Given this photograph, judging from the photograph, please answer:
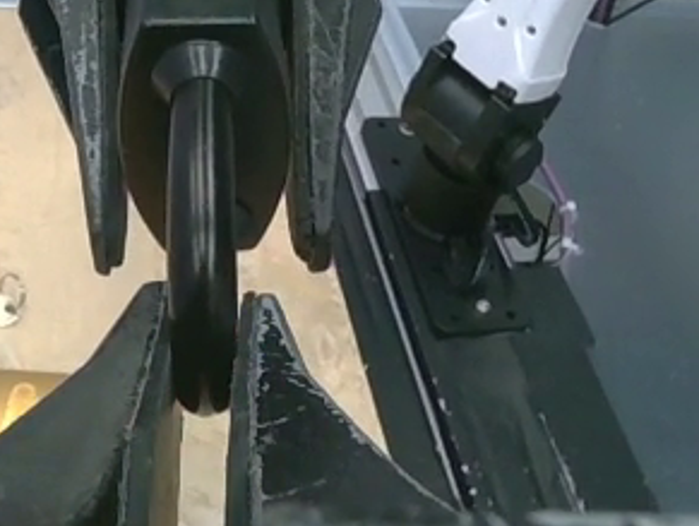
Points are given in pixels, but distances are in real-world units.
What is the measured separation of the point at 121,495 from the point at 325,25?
0.098 meters

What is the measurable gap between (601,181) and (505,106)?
23.1 cm

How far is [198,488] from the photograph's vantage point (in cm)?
7.5

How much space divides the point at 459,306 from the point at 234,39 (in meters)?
0.518

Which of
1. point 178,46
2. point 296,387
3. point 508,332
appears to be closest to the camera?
point 296,387

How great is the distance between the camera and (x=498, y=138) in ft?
1.895

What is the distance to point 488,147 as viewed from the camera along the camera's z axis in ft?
1.896

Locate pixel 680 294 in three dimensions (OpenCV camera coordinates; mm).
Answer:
(237, 21, 703)

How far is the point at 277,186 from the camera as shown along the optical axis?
0.149 metres

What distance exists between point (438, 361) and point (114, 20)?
0.486 m

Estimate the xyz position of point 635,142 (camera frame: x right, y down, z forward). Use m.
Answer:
(0.239, -0.102, 0.804)

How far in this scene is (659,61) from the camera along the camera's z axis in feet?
2.939

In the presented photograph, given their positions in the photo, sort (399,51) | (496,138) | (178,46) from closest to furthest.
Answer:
(178,46)
(496,138)
(399,51)

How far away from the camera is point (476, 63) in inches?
22.24

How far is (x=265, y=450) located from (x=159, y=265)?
0.531 m

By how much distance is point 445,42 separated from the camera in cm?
57.9

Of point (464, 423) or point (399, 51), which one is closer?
point (464, 423)

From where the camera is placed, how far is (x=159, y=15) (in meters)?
0.127

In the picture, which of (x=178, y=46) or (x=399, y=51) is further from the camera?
(x=399, y=51)

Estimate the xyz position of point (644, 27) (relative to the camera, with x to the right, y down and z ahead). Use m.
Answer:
(0.290, -0.233, 0.930)

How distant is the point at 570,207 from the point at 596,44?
24.7cm

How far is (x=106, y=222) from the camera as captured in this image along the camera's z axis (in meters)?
0.148

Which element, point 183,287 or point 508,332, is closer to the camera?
point 183,287
